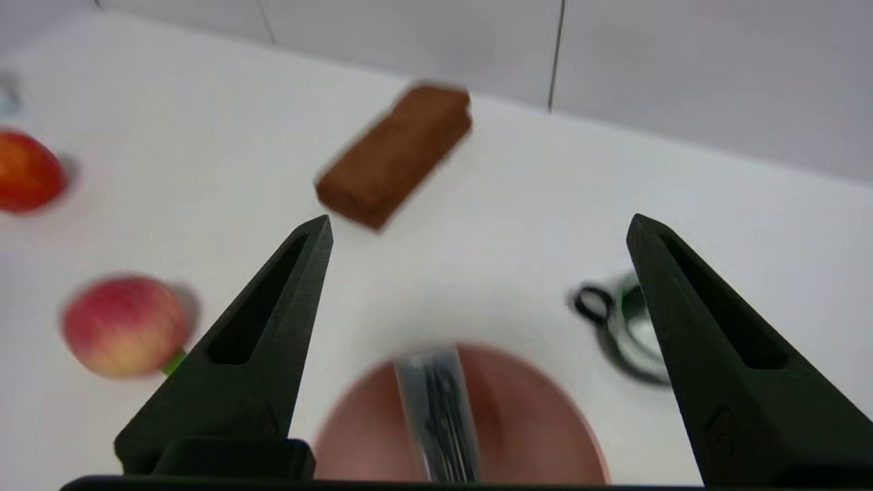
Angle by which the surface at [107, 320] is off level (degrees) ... 33 deg
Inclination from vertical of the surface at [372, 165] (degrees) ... 86 deg
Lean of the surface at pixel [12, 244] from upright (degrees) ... 90 deg
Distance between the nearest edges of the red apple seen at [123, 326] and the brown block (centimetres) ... 14 cm
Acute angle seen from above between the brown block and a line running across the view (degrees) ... 59 deg
